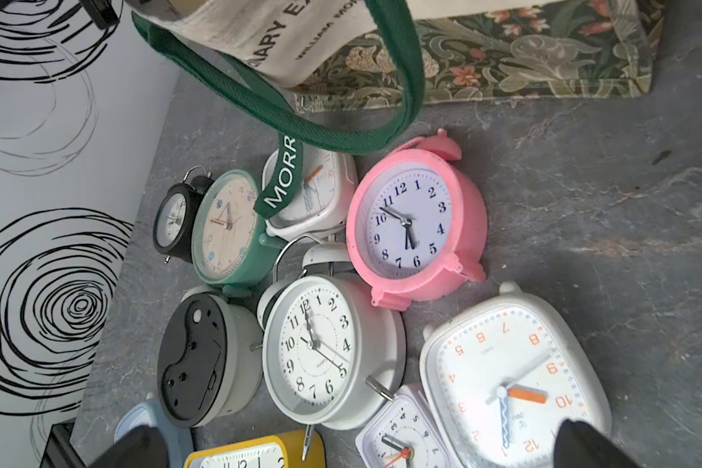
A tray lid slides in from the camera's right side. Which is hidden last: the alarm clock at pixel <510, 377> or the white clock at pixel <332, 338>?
The white clock
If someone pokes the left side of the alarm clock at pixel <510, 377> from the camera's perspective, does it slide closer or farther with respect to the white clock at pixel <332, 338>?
Farther
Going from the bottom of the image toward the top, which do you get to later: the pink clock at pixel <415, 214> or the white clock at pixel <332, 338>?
The pink clock
